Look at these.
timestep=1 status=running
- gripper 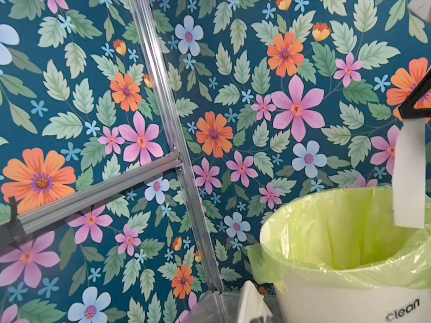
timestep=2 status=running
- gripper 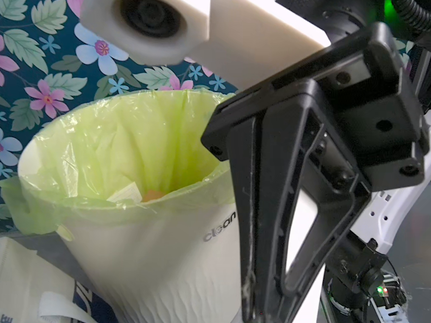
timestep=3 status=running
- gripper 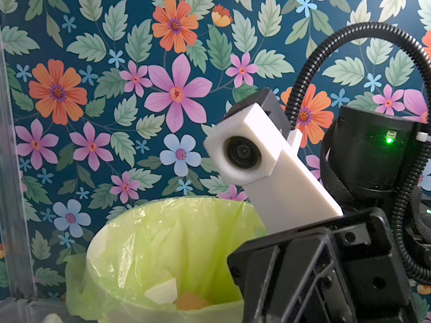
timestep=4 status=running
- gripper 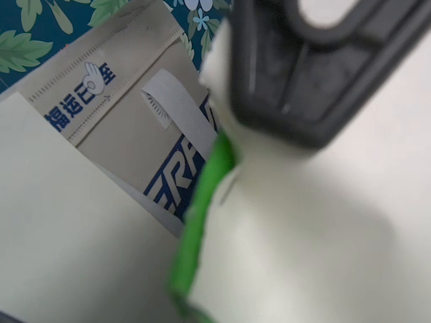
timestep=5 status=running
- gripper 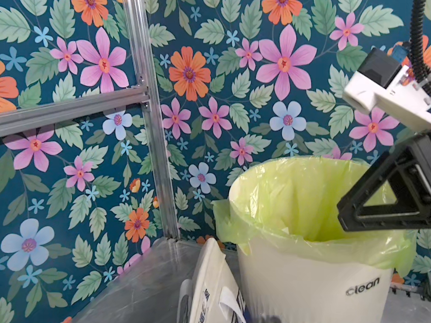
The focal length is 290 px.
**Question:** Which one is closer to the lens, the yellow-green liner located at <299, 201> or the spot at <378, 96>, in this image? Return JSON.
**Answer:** {"result": "spot at <378, 96>"}

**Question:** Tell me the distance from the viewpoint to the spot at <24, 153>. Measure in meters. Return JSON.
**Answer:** {"result_m": 0.57}

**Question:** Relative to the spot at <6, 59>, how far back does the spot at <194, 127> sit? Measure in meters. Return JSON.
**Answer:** {"result_m": 0.23}

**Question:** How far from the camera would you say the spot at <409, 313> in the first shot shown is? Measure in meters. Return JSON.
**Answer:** {"result_m": 0.31}

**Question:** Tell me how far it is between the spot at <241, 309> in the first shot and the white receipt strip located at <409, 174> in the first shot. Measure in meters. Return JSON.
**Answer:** {"result_m": 0.26}

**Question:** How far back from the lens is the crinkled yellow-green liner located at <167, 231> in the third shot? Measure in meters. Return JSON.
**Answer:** {"result_m": 0.48}

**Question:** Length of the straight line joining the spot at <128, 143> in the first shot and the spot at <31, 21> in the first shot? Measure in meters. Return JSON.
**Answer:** {"result_m": 0.28}

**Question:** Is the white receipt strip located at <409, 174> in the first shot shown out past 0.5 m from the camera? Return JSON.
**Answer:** {"result": false}

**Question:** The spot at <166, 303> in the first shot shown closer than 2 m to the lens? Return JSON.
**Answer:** {"result": true}

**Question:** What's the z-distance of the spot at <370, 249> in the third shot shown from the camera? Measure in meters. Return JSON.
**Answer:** {"result_m": 0.14}

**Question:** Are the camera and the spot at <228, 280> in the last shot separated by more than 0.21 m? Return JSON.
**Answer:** {"result": true}

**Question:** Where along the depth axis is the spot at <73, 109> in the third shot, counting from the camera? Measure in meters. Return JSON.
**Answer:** {"result_m": 0.67}

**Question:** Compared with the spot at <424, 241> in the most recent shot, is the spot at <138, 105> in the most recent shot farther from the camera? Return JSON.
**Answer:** {"result": true}

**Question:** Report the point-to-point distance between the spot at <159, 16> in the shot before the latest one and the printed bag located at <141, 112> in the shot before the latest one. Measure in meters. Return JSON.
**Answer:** {"result_m": 0.07}

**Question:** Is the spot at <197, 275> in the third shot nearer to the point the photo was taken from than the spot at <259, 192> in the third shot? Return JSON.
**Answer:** {"result": false}

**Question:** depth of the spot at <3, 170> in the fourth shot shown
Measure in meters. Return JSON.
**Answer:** {"result_m": 0.15}

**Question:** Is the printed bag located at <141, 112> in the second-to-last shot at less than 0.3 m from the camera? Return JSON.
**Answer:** {"result": true}

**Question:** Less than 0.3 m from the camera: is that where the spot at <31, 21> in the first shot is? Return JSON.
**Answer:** {"result": false}

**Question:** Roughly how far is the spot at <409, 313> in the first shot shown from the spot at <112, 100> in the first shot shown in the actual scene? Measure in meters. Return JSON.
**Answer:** {"result_m": 0.71}

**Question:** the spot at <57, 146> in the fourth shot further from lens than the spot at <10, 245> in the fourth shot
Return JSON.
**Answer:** {"result": true}

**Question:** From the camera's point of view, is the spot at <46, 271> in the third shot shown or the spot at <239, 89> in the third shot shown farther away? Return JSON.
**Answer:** {"result": "spot at <46, 271> in the third shot shown"}

